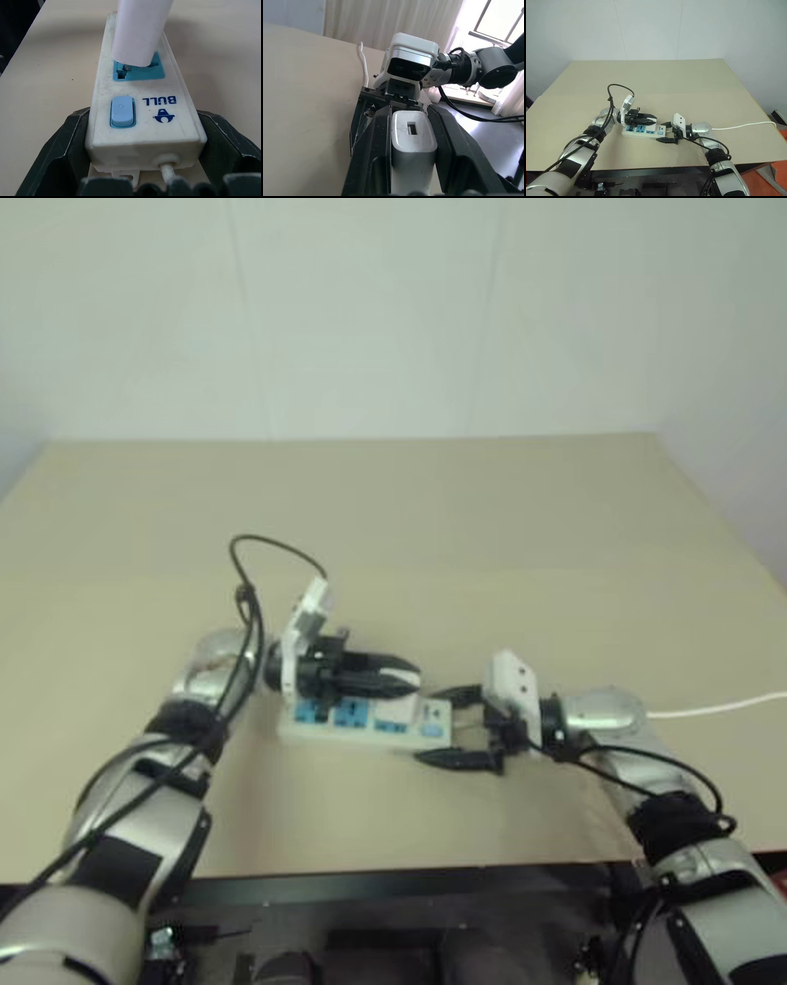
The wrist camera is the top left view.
- the long white plastic power strip at <143, 114> distance from viewpoint (centimeters): 7.8
- the spot at <108, 161> distance from viewpoint (centimeters): 7.6
- the spot at <137, 161> distance from viewpoint (centimeters): 7.6
- the spot at <104, 106> distance from viewpoint (centimeters): 8.1
- the spot at <121, 13> distance from viewpoint (centimeters): 6.5
- the spot at <172, 174> distance from viewpoint (centimeters): 7.1
- camera depth of the spot at <221, 122> (centimeters): 6.9
- depth to the spot at <66, 127> (centimeters): 6.6
